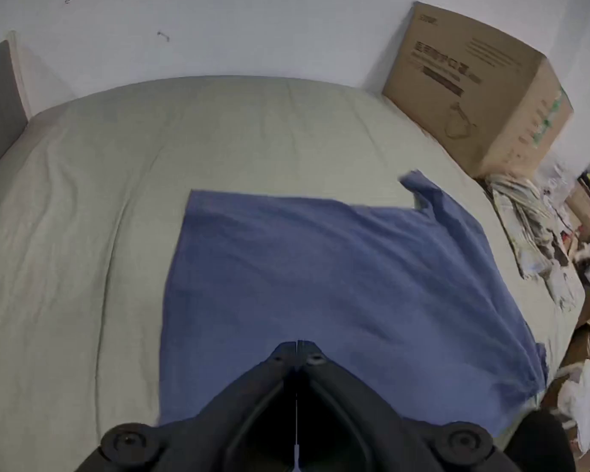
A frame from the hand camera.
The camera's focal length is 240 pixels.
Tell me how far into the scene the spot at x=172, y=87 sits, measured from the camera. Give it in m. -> 0.605
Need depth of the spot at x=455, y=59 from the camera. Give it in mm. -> 573
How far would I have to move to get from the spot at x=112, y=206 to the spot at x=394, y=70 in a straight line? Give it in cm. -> 114.6
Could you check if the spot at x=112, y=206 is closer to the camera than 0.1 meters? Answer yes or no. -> No
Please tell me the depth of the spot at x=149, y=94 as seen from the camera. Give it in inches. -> 22.3
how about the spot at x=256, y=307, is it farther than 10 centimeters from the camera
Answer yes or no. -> Yes
